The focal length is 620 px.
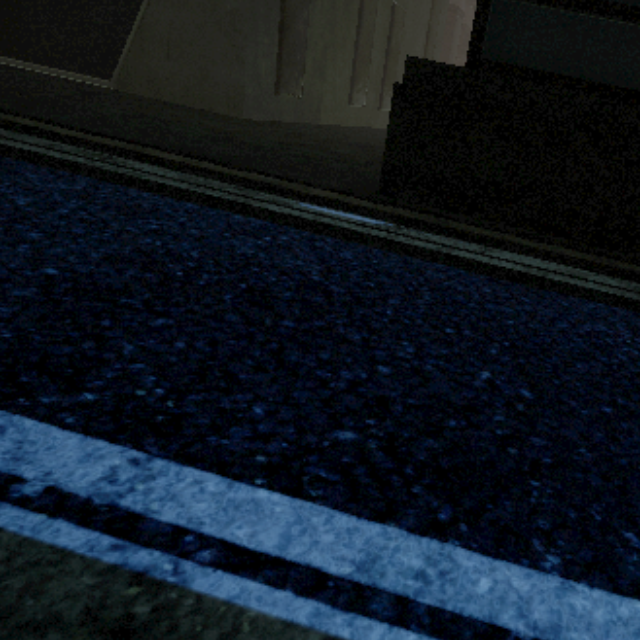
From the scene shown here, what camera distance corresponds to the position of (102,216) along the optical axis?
332cm

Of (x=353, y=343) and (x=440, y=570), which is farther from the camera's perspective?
(x=353, y=343)

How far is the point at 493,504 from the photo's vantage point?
51.0 inches

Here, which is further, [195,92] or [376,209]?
[195,92]

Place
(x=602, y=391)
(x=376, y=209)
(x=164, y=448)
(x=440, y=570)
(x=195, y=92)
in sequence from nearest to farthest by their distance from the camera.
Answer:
(x=440, y=570) → (x=164, y=448) → (x=602, y=391) → (x=376, y=209) → (x=195, y=92)

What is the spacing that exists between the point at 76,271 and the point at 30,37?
34.4 feet

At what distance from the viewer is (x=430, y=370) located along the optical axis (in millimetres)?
2002

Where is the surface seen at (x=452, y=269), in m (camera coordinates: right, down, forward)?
(0.73, -0.27, 3.42)

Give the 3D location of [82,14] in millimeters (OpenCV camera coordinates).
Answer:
(-3357, -4386, 11073)

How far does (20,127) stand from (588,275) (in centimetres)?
457

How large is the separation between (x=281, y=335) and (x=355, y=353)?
0.83ft

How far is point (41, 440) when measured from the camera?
1384 mm

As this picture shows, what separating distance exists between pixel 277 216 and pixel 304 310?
170cm

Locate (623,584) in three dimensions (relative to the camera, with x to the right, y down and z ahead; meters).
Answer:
(0.59, 0.51, 1.07)

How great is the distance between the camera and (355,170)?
6660mm

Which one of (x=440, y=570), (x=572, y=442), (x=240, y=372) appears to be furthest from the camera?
(x=240, y=372)

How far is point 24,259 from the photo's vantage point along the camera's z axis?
8.27ft

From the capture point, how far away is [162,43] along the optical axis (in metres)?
10.6

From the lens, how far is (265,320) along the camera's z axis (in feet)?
7.40

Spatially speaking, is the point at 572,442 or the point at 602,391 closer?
the point at 572,442

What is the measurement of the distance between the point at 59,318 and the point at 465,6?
45.1m

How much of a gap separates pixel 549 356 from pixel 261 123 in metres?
8.69

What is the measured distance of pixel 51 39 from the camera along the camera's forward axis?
37.4ft
